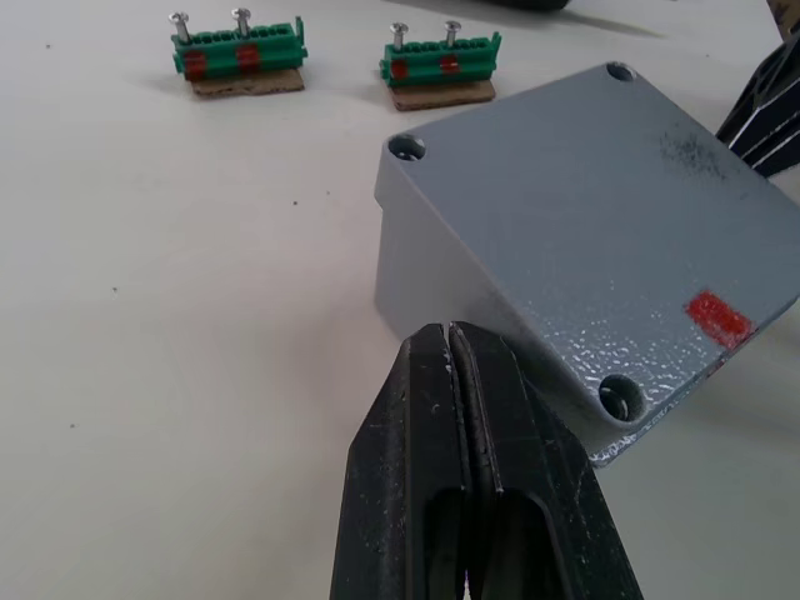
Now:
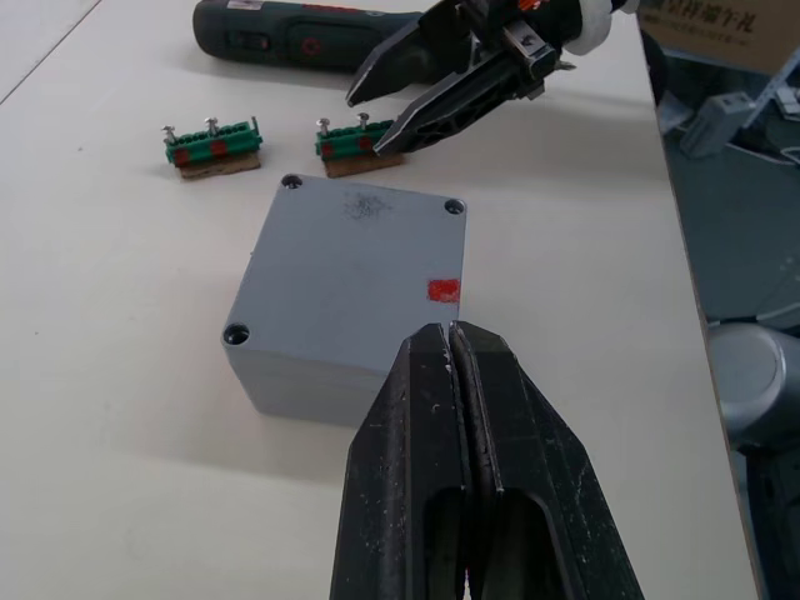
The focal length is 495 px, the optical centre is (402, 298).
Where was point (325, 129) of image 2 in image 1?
[400, 39]
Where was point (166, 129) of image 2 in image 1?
[177, 18]
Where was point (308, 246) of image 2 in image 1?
[431, 180]
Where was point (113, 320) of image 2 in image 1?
[87, 288]
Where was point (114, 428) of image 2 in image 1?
[81, 461]
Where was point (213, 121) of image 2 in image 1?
[243, 15]
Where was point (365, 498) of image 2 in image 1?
on the gripper
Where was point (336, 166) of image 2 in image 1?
[409, 95]
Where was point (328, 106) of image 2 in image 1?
[390, 22]
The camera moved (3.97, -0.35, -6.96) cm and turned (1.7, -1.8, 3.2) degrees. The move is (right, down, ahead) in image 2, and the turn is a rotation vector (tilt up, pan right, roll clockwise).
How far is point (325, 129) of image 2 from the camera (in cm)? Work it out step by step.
Match in image 1: (400, 39)
Lens distortion: small
Corrected for the turn = (400, 39) rotated by (-1.7, 1.8, -3.2) degrees = (402, 58)
Disparity in x = 402 - 325 = 77 px
Pixels from centre = 402 - 402 = 0 px
Depth = (focal length × move right - pixels from centre × move ahead) / disparity = (495 × 3.97 - 0 × (-6.96)) / 77 = (1965.15 - 0) / 77 = 1965.15 / 77 = 25.5 cm
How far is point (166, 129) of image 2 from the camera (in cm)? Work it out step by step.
Match in image 1: (177, 18)
Lens distortion: small
Corrected for the turn = (177, 18) rotated by (-1.7, 1.8, -3.2) degrees = (184, 53)
Disparity in y = 53 - 129 = -76 px
Pixels from centre = 53 - 298 = -245 px
Depth = (focal length × move down - pixels from centre × move ahead) / disparity = (495 × (-0.35) - (-245) × (-6.96)) / (-76) = (-173.25 - 1705.2) / (-76) = -1878.45 / (-76) = 24.7 cm
